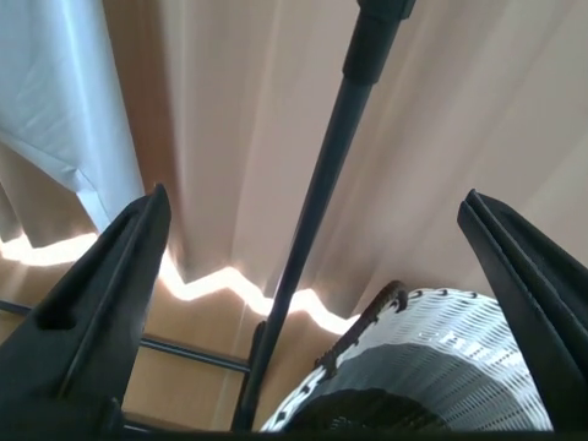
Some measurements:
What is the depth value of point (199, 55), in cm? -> 49.5cm
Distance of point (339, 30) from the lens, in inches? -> 18.3in
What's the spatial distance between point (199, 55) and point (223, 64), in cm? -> 3.2cm
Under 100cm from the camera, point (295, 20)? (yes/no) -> Yes
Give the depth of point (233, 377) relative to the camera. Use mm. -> 751mm
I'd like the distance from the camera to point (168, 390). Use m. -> 0.718m
